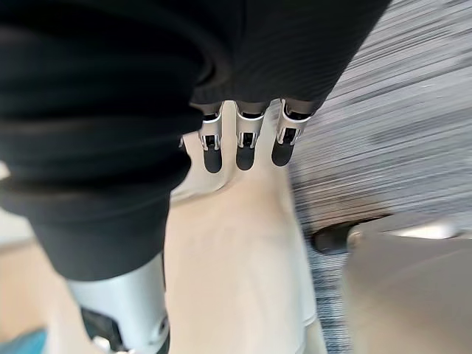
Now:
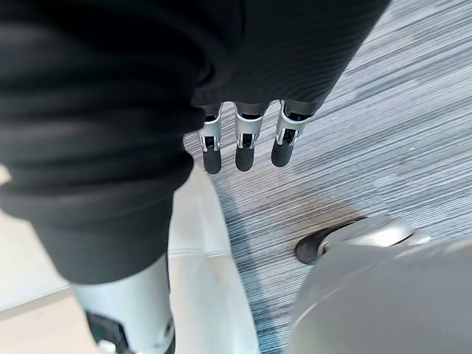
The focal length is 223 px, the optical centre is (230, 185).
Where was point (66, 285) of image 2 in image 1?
hidden
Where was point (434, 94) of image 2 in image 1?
out of view
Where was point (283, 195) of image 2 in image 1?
[352, 166]
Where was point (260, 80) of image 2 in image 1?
on the gripper
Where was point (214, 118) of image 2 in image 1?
on the gripper
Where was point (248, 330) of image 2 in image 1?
[308, 290]
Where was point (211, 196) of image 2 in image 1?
hidden
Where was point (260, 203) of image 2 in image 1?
[325, 174]
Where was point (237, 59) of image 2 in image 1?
on the gripper
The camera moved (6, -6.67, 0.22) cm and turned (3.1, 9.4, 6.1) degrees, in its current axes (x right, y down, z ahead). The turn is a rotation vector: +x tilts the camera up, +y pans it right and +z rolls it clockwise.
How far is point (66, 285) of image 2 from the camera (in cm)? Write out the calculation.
Match in image 1: hidden, so can't triangulate
Estimated depth ~ 21.7 cm
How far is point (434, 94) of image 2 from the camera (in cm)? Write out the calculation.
Match in image 1: out of view, so can't triangulate
Estimated depth ~ 52.5 cm
